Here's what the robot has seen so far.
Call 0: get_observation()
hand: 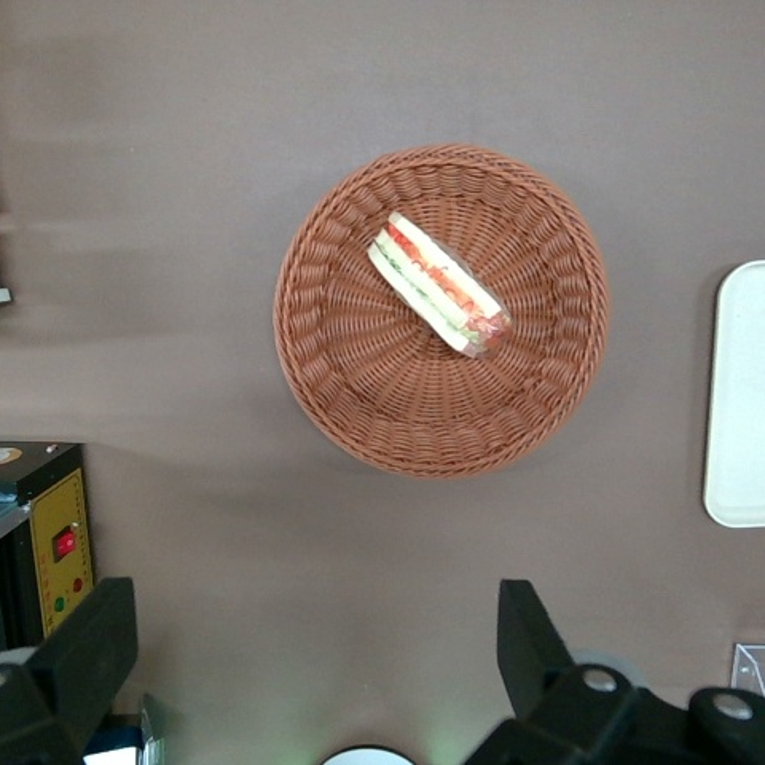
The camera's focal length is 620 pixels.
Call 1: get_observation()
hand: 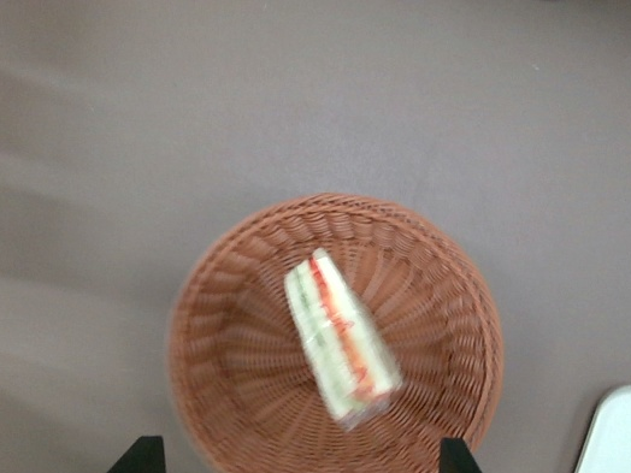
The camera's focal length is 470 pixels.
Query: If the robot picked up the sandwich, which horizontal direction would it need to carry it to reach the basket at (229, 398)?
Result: left
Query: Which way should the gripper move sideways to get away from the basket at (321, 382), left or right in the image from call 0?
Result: right
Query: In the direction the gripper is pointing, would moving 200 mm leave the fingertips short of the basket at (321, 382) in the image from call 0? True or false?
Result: True
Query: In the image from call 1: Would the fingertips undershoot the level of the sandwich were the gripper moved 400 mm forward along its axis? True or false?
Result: False
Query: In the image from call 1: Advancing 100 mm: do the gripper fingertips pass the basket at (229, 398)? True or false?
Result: False
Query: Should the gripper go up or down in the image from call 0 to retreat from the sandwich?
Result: down
